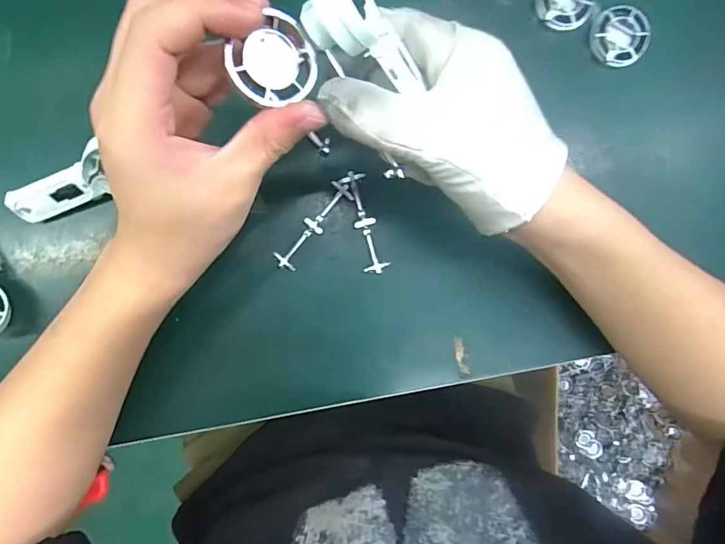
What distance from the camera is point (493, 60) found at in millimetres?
219

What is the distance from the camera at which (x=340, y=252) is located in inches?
13.02

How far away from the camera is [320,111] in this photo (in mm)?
195

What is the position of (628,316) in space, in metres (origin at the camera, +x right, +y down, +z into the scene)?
(0.152, 0.025, 0.270)

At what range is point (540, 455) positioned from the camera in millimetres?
765

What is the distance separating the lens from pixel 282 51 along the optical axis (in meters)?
0.202

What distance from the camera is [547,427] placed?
75.9 cm

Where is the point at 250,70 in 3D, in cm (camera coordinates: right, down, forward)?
(-4.7, -8.4, 19.3)

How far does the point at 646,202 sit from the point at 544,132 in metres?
0.231

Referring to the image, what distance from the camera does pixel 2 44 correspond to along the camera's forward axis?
31.1 cm

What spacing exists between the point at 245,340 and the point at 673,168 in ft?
1.221

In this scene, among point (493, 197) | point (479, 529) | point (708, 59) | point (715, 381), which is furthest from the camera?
point (708, 59)

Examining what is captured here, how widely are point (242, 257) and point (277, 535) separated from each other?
0.733 feet

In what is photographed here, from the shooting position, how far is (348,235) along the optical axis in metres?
0.329

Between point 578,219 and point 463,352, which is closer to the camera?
point 578,219

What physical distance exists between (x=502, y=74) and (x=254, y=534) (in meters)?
0.367

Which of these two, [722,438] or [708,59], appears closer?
[722,438]

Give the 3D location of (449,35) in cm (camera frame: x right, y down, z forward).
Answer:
(3.9, -10.8, 21.6)

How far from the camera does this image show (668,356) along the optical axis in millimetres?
290

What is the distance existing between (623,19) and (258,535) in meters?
0.470

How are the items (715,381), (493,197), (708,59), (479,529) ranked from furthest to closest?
(708,59) > (479,529) > (715,381) > (493,197)

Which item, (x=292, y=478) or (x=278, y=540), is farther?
(x=292, y=478)

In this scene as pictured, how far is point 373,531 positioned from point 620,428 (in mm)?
1012
